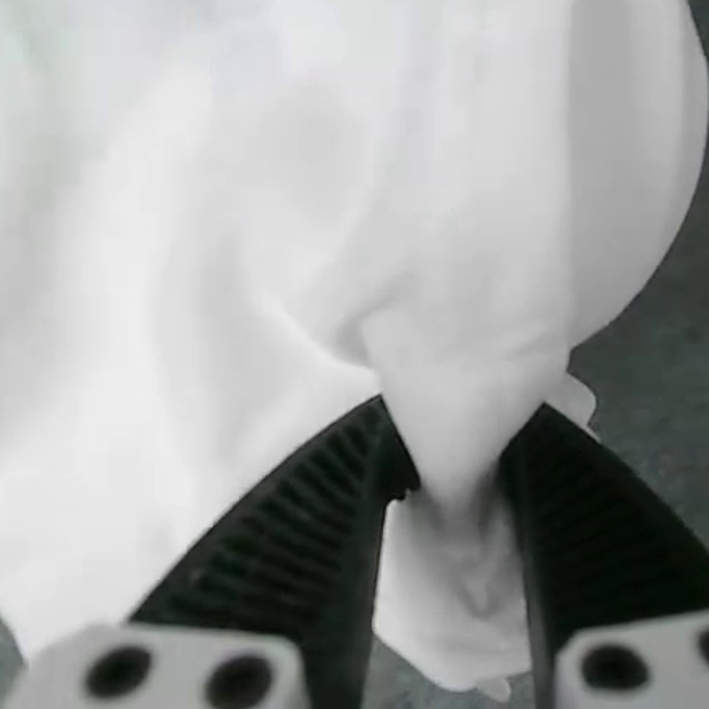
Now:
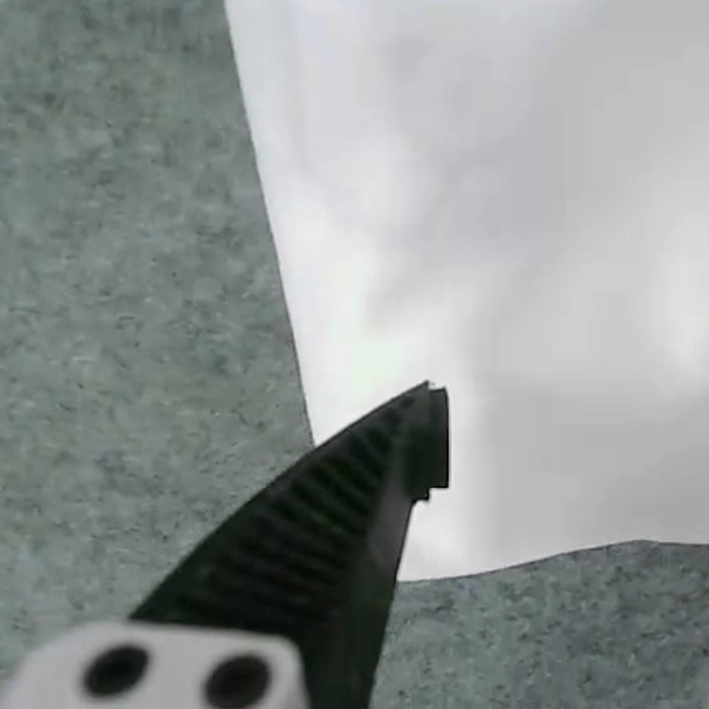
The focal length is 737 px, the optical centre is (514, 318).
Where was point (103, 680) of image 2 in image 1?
on the gripper
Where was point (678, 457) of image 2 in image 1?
hidden
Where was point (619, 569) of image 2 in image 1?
hidden
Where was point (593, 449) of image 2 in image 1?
hidden
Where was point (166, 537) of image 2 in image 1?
hidden
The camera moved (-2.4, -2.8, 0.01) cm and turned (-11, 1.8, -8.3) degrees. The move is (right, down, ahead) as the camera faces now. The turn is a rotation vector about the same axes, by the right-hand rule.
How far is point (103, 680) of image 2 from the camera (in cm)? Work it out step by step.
Same point in image 1: it moves with the camera, so can't triangulate
Depth ≈ 7.0 cm
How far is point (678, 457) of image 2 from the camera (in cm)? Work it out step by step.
Same point in image 1: hidden, so can't triangulate
Depth ≈ 18.1 cm
